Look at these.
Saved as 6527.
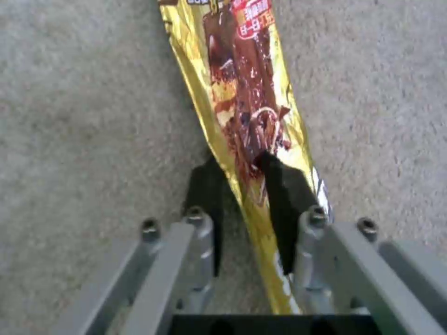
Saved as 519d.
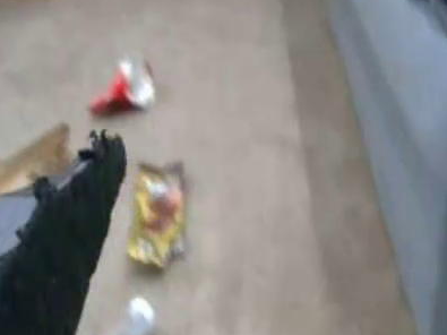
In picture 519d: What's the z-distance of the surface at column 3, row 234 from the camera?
The camera is 90 mm from the surface at column 3, row 234.

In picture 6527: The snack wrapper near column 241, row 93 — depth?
116 mm from the camera.

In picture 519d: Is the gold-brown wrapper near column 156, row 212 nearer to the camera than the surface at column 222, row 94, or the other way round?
The gold-brown wrapper near column 156, row 212 is closer.

